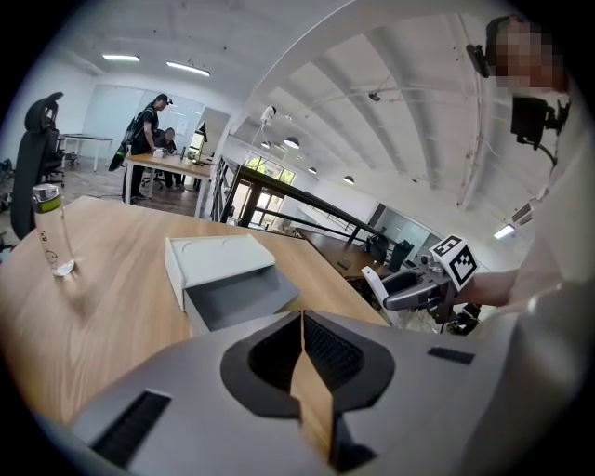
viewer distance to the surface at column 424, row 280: 0.20m
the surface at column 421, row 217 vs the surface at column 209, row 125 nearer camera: the surface at column 209, row 125
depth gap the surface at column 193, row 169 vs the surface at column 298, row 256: 0.65m
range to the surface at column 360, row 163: 5.56m
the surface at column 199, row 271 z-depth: 0.23m
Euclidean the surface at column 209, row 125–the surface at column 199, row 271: 5.79m
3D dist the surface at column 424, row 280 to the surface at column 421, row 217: 6.02m
